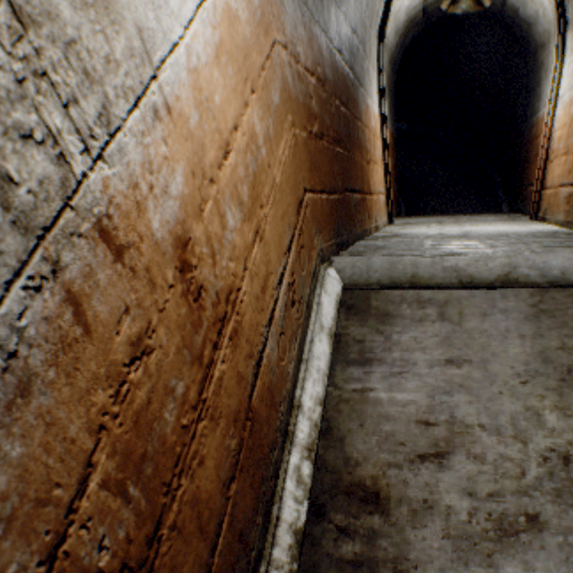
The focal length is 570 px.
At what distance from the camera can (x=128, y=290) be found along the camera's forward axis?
115 cm

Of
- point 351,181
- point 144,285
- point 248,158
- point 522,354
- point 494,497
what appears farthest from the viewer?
point 351,181

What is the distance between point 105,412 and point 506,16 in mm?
7032

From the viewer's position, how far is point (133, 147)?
1.19 metres

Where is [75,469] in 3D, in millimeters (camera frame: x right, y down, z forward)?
(-348, 310, 956)

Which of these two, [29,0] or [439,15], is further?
[439,15]

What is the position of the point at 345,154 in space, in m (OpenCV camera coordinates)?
(0.40, -0.83, 3.76)

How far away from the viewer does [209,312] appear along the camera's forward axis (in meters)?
1.52

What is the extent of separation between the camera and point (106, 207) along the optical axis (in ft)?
3.58

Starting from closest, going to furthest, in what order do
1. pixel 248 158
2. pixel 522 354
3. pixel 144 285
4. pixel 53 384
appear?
1. pixel 53 384
2. pixel 144 285
3. pixel 248 158
4. pixel 522 354

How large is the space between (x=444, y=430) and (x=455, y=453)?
0.38ft

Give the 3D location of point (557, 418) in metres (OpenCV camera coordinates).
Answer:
(1.14, 0.55, 2.21)

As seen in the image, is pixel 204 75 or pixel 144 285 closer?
pixel 144 285

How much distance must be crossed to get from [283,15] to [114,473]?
6.24 feet

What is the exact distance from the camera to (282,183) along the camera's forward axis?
2250 mm

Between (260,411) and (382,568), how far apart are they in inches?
29.1

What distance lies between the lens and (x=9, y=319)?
843 mm

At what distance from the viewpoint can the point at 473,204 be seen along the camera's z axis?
9.22m

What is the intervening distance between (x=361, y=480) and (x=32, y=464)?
5.22 ft

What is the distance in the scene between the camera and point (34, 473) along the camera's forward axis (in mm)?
865

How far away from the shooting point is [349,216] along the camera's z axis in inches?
152

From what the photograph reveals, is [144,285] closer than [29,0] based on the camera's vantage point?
No

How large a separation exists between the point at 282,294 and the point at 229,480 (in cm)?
81
